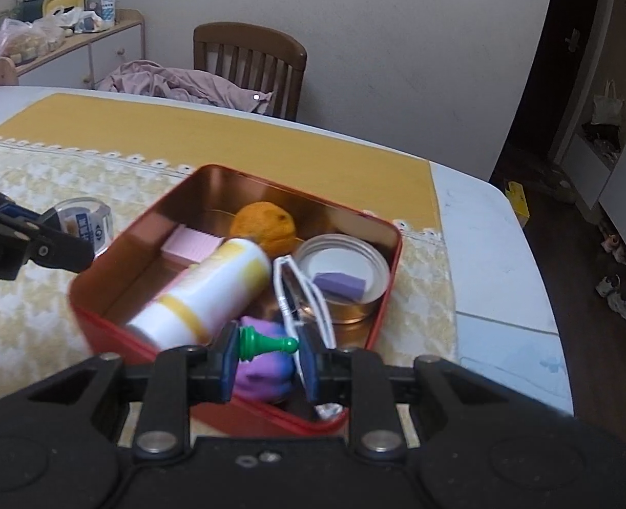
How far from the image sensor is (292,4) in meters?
0.985

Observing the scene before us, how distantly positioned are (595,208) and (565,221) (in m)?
0.321

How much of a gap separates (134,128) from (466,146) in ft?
3.577

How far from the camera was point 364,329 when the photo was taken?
29.4 centimetres

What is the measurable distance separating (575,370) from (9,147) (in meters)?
1.823

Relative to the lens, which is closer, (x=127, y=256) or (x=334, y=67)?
(x=127, y=256)

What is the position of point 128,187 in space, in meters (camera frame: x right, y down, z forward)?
(-0.203, -0.074, 0.382)

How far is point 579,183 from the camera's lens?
87.94 inches

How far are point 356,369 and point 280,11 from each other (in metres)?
1.205

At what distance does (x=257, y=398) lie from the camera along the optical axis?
0.673 ft

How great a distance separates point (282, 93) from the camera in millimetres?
1034

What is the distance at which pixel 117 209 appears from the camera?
1.162 feet

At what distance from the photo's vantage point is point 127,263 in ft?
0.862

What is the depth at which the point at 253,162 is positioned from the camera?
450 mm

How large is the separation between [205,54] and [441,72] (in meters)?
0.772

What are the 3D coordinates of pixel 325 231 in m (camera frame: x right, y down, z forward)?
(0.011, -0.020, 0.332)

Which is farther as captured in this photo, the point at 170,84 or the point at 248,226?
the point at 170,84

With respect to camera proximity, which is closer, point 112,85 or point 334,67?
point 112,85

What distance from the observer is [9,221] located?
0.115 metres

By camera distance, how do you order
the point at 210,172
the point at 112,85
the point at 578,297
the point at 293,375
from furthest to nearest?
the point at 578,297 > the point at 112,85 > the point at 210,172 > the point at 293,375

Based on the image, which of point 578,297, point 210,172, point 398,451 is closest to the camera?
point 398,451

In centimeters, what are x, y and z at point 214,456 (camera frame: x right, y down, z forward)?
(-1.5, 3.2, 5.3)

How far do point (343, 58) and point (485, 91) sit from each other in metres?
0.474
